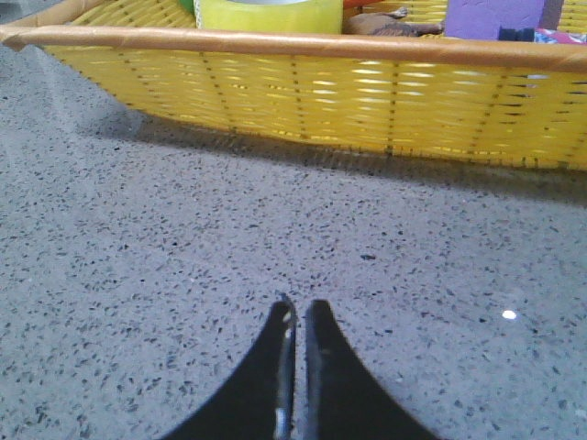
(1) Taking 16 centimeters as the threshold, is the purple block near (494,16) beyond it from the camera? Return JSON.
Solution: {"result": true}
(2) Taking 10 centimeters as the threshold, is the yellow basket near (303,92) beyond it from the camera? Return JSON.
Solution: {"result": true}
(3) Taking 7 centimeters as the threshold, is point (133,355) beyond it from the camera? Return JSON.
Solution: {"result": true}
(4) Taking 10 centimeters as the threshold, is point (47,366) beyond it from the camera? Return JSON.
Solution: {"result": true}
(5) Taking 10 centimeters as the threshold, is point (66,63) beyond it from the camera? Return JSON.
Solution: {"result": true}
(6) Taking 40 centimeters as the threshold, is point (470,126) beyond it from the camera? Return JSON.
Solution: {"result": false}
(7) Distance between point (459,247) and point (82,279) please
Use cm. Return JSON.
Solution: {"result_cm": 15.9}
